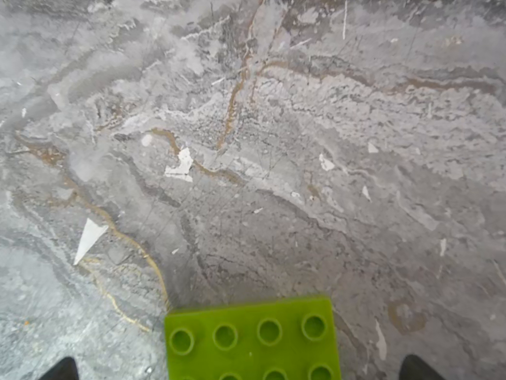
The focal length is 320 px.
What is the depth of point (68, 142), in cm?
14.9
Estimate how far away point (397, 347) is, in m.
0.13
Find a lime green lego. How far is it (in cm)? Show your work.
Position in the image: (258, 351)
Edges: (168, 361), (336, 344)
Size in the image = sqrt((336 - 168)^2 + (361 - 344)^2) = 169 px
Actual size: about 6.3 cm
Distance = focal length * actual size / size in the image = 320 * 6.3 / 169 = 11.9 cm
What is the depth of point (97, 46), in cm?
15.3
